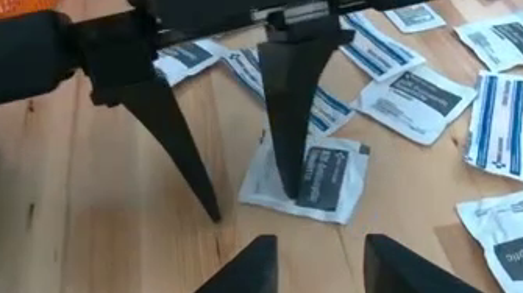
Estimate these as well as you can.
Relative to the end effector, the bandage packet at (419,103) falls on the right.
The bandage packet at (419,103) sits 28.7 cm from the camera.
